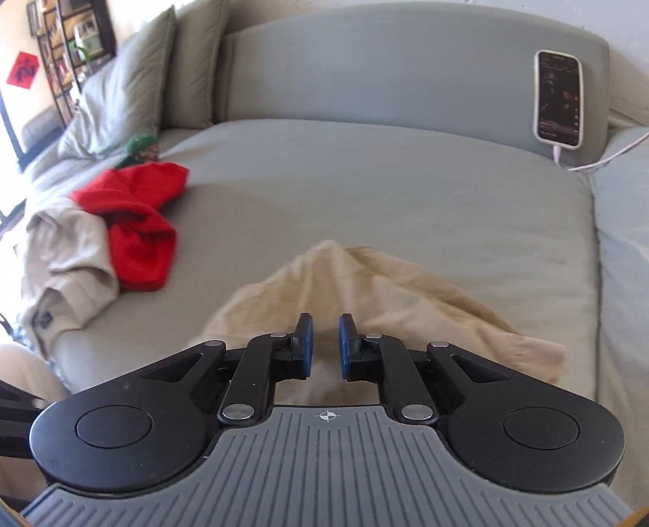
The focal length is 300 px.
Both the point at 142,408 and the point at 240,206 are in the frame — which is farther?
the point at 240,206

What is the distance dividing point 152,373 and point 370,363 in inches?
2.57

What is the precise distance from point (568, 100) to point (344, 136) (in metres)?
0.391

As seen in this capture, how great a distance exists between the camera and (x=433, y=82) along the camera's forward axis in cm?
44.9

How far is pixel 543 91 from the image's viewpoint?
0.336m

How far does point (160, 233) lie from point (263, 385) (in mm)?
264

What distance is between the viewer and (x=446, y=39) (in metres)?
0.406

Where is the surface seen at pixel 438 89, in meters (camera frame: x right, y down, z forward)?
(0.186, -0.297, 0.449)

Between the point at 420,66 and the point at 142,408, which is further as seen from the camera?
the point at 420,66

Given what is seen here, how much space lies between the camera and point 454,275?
9.51 inches

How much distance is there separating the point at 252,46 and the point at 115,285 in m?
0.741

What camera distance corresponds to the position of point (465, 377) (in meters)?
0.068

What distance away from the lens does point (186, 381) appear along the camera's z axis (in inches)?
2.55

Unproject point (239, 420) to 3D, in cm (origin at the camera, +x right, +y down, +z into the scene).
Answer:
(-1.9, 3.3, 5.4)

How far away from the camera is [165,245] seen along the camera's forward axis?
268mm

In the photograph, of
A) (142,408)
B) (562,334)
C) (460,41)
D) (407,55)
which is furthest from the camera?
(407,55)

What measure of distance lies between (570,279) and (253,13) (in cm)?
99.9

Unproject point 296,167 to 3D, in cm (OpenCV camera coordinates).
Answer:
(-5.2, -13.1, 41.7)

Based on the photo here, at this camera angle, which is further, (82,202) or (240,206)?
(240,206)

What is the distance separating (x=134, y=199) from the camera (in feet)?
0.910

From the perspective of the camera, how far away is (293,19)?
0.565 m

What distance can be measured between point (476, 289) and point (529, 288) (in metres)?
0.053

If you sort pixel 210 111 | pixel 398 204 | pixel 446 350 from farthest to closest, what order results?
pixel 210 111, pixel 398 204, pixel 446 350
